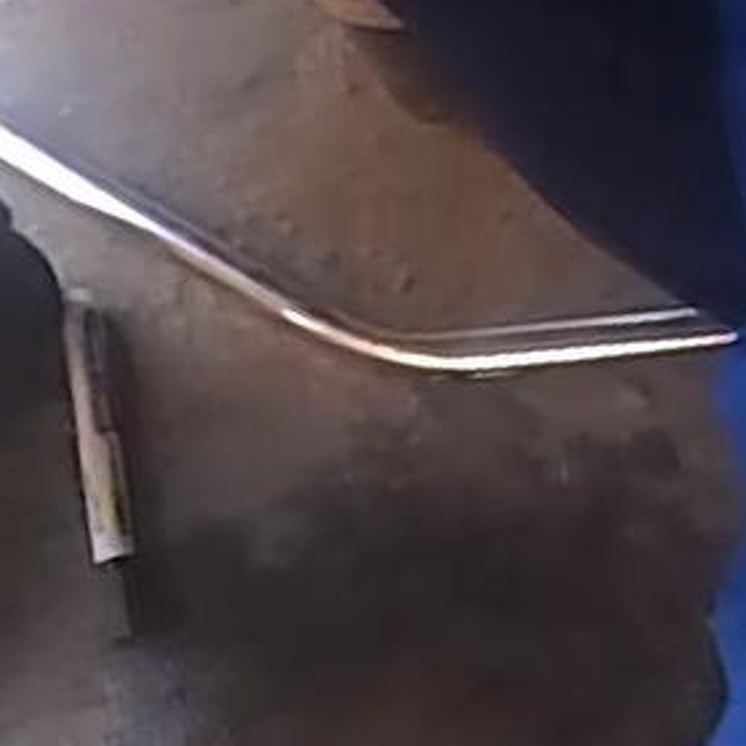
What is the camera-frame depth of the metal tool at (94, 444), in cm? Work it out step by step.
Edge pixels: (79, 288), (125, 639)
Physical size across the view ≈ 14.0 cm
Size in pixels = √((125 - 79)² + (639 - 288)²) = 354 px
Focal length ≈ 1620 px
Distance = focal length · physical size / size in pixels = 1620 · 14.0 / 354 = 64.1 cm
